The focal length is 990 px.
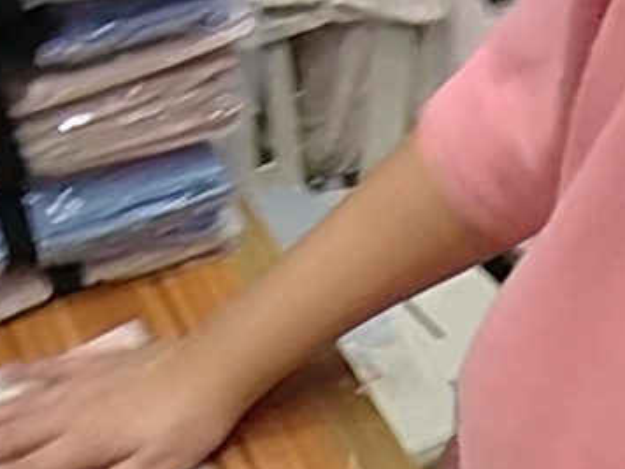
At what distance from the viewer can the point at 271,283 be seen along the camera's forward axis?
50.1cm

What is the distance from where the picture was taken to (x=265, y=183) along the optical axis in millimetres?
1302

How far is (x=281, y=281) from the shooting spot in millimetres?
499

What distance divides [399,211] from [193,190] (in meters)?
0.138

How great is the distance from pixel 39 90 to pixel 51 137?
0.096 feet

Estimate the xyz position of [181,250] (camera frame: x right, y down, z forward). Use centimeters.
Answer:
(-7.9, 1.0, 59.5)

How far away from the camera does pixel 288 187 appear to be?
51.98 inches

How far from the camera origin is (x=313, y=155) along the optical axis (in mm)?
1359

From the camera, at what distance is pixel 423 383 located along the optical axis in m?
1.075

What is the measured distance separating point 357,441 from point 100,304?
0.173 m

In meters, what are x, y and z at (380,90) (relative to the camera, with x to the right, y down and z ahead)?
(0.085, -0.189, 1.346)

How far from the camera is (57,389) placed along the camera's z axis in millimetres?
511

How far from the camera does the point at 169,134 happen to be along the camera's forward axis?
20.77 inches

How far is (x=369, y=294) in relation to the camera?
0.488 m

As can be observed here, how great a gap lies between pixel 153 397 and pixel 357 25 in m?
0.842

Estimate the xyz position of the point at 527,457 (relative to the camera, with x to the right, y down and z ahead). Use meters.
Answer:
(0.053, 0.057, 0.261)
